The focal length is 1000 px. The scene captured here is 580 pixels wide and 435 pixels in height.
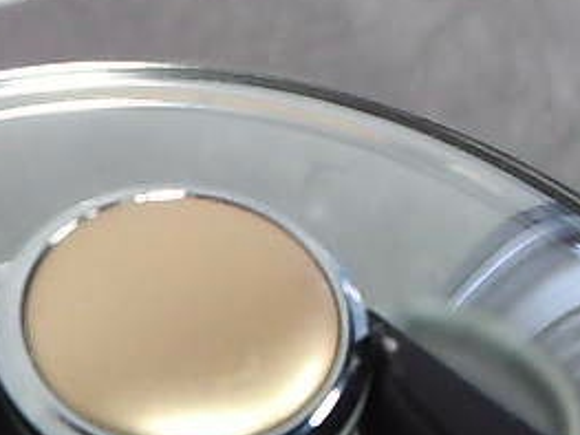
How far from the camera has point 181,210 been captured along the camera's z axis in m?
0.12

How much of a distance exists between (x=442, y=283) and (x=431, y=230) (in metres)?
0.01

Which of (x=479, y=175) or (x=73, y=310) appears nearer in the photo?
(x=73, y=310)

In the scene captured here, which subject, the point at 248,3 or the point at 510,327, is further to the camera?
the point at 248,3

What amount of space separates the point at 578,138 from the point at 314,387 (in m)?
0.54

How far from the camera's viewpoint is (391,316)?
0.18 meters

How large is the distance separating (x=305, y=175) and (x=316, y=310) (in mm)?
83

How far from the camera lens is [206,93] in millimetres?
198

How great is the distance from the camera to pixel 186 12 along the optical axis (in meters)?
0.68

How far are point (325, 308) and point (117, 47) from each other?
0.55 metres

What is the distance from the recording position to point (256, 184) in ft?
0.63

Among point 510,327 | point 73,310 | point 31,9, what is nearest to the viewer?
point 73,310

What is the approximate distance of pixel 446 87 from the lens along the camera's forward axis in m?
0.64

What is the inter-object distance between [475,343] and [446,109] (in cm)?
45.9

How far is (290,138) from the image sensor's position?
0.647 ft

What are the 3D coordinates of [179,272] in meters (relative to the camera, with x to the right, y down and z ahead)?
(-0.012, 0.006, 0.114)

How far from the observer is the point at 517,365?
0.574ft

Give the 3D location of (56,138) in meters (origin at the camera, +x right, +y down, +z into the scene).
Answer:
(-0.045, -0.015, 0.191)

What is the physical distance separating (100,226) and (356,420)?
36mm

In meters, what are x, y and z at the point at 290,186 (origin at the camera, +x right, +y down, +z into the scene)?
(0.000, -0.006, 0.192)

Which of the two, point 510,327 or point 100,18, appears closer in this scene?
point 510,327

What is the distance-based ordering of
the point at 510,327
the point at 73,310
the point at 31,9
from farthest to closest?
the point at 31,9 > the point at 510,327 > the point at 73,310

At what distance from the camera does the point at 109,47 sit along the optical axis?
0.63 metres
